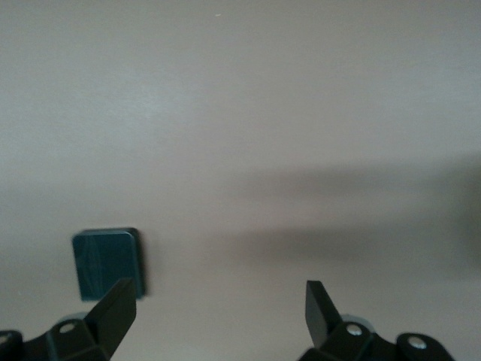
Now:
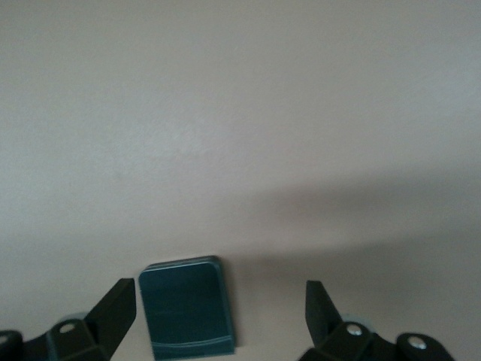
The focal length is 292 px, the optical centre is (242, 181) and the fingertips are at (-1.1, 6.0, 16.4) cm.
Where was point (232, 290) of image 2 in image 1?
[145, 256]
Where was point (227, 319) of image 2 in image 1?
[137, 276]
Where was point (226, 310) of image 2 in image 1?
[137, 270]
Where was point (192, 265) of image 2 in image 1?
[115, 234]
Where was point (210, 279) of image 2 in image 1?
[126, 246]
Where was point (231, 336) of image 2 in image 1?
[139, 288]
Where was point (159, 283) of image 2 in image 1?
[89, 246]
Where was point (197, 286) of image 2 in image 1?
[117, 250]
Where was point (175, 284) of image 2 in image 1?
[101, 247]
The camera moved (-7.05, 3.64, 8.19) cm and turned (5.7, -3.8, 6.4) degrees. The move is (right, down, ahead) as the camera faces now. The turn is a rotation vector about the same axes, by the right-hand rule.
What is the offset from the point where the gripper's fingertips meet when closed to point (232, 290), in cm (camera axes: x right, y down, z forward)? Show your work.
Match in image 1: (145, 256)
Lens distortion: small
Corrected for the turn = (145, 256) rotated by (-5.7, 3.8, -6.4) degrees = (174, 296)
Disparity in x = 174 - 232 = -58 px
Pixels from centre = 174 - 242 = -68 px
Depth = (focal length × move right - pixels from centre × move ahead) / disparity = (292 × (-7.05) - (-68) × 8.19) / (-58) = (-2058.6 - (-556.92)) / (-58) = -1501.68 / (-58) = 25.9 cm
Right of the camera = (x - centre x) × depth / focal length = (232 - 242) × 25.9 / 292 = -0.9 cm
Down from the camera = (y - centre y) × depth / focal length = (290 - 181) × 25.9 / 292 = 9.7 cm
Offset = (right, down, depth) - fingertips = (-0.9, 9.7, 25.9) - (-1.1, 6.0, 16.4) = (0.2, 3.7, 9.5) cm
Is that point where the fingertips would close? no
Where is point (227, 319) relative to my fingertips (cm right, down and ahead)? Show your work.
Match in image 1: (137, 276)
Lens distortion: small
Corrected for the turn = (137, 276) rotated by (-5.7, 3.8, -6.4) degrees = (168, 317)
Disparity in x = 168 - 227 = -59 px
Pixels from centre = 168 - 242 = -74 px
Depth = (focal length × move right - pixels from centre × move ahead) / disparity = (292 × (-7.05) - (-74) × 8.19) / (-59) = (-2058.6 - (-606.06)) / (-59) = -1452.54 / (-59) = 24.6 cm
Right of the camera = (x - centre x) × depth / focal length = (227 - 242) × 24.6 / 292 = -1.3 cm
Down from the camera = (y - centre y) × depth / focal length = (319 - 181) × 24.6 / 292 = 11.6 cm
Offset = (right, down, depth) - fingertips = (-1.3, 11.6, 24.6) - (-1.1, 6.0, 16.4) = (-0.2, 5.6, 8.2) cm
Is that point where the fingertips would close? no
